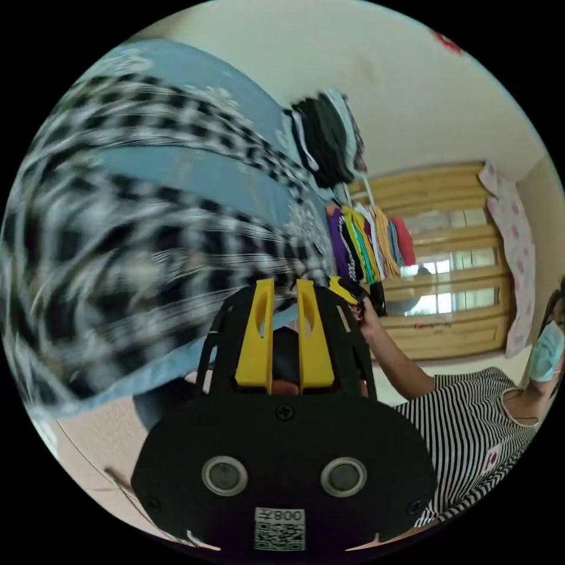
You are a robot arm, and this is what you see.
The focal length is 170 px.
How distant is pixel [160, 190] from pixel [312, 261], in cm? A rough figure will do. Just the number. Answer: 51
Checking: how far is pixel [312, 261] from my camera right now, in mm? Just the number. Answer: 601
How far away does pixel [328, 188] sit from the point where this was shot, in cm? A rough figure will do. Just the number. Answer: 83
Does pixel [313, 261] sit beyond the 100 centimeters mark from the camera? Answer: Nope
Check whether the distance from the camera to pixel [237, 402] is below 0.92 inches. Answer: Nope
